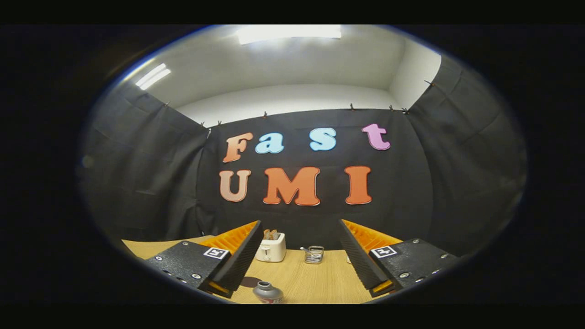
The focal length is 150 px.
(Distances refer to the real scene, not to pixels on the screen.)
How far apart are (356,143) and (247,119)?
3.306 ft

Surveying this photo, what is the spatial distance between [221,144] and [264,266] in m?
1.242

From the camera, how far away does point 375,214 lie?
89.8cm

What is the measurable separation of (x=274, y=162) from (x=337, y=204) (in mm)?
581

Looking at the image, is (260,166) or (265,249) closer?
(265,249)

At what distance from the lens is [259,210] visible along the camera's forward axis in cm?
106.5

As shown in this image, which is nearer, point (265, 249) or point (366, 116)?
point (265, 249)

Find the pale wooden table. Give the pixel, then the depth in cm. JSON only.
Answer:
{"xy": [311, 281], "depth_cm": 47.2}

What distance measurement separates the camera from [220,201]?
1.163m

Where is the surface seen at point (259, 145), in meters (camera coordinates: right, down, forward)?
(-0.309, -0.243, 1.198)

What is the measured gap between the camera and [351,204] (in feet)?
3.112

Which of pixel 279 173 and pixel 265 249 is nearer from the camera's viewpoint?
pixel 265 249

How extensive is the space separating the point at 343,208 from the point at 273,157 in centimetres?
66.4

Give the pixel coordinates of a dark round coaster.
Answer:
(250,281)

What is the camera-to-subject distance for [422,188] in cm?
83.7

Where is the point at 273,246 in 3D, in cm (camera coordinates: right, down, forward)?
(-12.4, 45.6, 68.9)

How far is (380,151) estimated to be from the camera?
993 mm

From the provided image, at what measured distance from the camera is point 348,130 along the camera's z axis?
1080mm

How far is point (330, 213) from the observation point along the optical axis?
0.959 m
